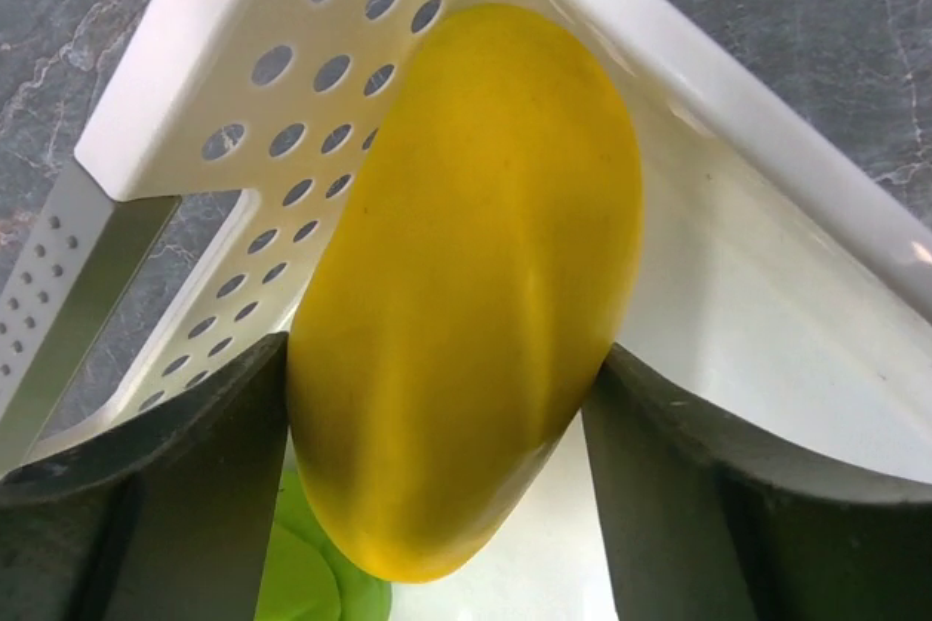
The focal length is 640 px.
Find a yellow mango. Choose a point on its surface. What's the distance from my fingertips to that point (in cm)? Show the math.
Where the fingertips would meet: at (439, 348), depth ≈ 14.9 cm
Yellow mango: at (461, 310), depth ≈ 10.3 cm
Ahead = object depth - fingertip depth = 10.3 - 14.9 = -4.6 cm
Right of the fingertips ≈ 0.4 cm
Down from the fingertips ≈ -1.2 cm
Distance = √(ahead² + right² + down²) = √((-4.6)² + 0.4² + (-1.2)²) = 4.8 cm
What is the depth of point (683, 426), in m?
0.091
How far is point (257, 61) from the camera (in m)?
0.090
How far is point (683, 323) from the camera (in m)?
0.146
